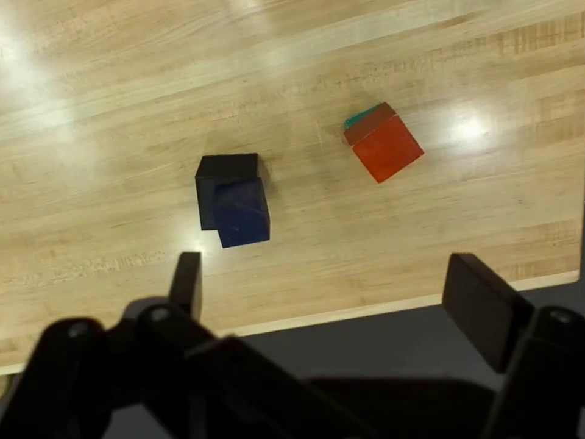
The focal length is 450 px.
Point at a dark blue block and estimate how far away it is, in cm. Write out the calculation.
Pixel: (241, 212)
Opposite edges: (234, 183), (246, 243)
Size in pixels = √((246 - 234)² + (243 - 183)²) = 61 px
True size ≈ 6.4 cm
Distance from the camera = focal length · true size / size in pixels = 450 · 6.4 / 61 = 47.2 cm
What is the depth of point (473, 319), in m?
0.141
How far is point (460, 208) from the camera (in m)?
0.546
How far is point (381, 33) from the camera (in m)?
0.462
